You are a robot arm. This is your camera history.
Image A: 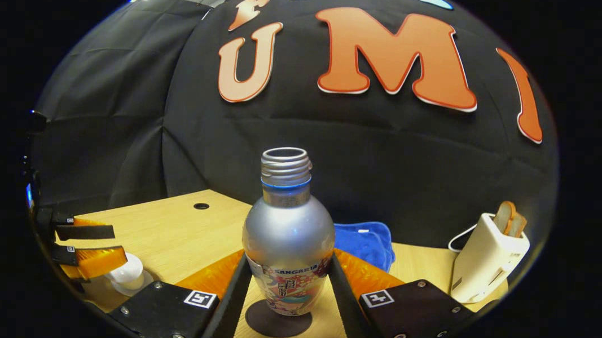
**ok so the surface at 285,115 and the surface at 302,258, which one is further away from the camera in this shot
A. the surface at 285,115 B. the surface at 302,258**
A

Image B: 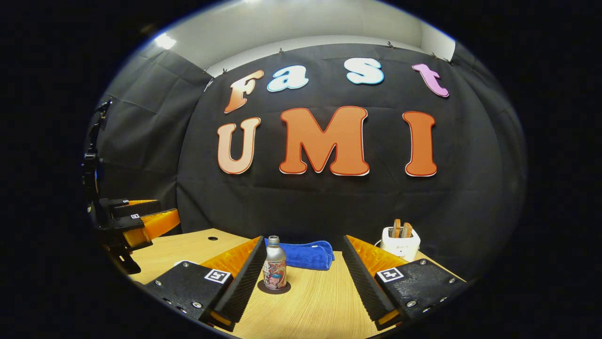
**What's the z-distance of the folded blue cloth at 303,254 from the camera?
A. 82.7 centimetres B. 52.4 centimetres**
B

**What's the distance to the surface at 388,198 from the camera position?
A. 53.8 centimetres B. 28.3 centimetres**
A

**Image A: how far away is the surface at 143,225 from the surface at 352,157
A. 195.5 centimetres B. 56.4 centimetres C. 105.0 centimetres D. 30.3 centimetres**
B

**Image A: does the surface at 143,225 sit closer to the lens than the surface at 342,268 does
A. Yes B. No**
B

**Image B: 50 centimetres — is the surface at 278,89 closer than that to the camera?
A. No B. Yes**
A

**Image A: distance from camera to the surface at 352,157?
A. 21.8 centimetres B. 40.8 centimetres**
B

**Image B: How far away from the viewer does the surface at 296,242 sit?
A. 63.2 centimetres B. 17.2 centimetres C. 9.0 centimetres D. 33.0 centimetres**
A

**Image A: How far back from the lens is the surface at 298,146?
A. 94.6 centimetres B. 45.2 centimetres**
B

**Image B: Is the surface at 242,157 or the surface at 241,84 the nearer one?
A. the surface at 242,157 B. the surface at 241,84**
A

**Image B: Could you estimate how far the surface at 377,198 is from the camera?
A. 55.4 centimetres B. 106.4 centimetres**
A

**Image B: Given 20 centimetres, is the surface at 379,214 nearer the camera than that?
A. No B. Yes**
A

